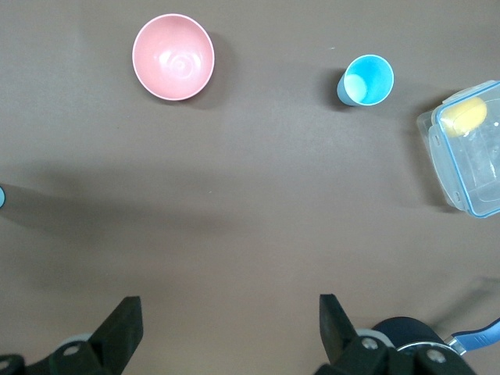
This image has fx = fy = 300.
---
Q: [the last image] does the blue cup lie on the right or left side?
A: right
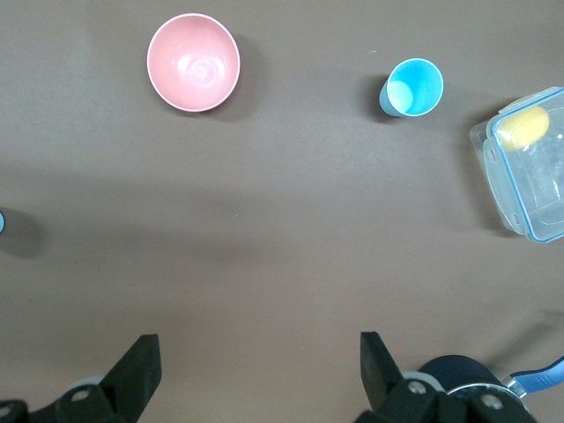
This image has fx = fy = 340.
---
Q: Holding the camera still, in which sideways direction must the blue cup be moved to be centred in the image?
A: left
